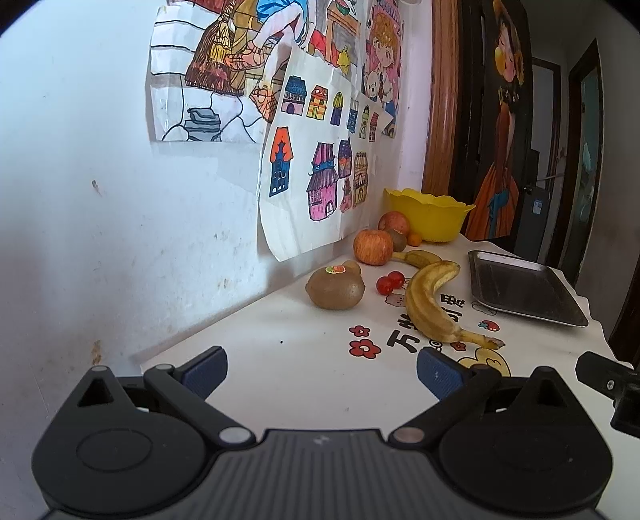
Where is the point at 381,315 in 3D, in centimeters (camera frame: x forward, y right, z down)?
(34.1, 6.9, 4.3)

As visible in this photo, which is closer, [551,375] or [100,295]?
[551,375]

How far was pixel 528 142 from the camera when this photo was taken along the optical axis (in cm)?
120.7

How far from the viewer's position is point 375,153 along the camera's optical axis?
0.574m

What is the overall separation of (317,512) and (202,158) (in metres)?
0.253

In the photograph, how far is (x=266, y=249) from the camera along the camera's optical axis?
340 mm

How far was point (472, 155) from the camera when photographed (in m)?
0.903

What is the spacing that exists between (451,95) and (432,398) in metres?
0.765

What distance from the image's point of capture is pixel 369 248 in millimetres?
469

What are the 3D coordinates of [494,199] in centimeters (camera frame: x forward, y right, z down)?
(111.0, 74.9, -34.3)

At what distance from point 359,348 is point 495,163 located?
3.798ft

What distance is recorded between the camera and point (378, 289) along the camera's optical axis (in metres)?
0.389

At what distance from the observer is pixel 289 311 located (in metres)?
0.326

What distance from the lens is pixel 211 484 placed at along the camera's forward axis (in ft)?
0.140

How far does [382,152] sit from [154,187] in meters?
0.543

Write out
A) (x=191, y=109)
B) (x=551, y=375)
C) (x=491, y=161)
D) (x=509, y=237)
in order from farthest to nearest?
1. (x=509, y=237)
2. (x=491, y=161)
3. (x=191, y=109)
4. (x=551, y=375)

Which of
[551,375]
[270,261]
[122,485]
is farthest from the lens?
[270,261]

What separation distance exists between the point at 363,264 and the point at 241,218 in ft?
0.826

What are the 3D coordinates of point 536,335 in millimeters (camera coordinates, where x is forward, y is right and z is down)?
(312, 282, 75)

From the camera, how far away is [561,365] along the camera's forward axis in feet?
0.827

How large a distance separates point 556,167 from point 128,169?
280.4cm

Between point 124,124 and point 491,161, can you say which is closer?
point 124,124

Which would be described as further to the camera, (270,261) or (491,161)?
(491,161)
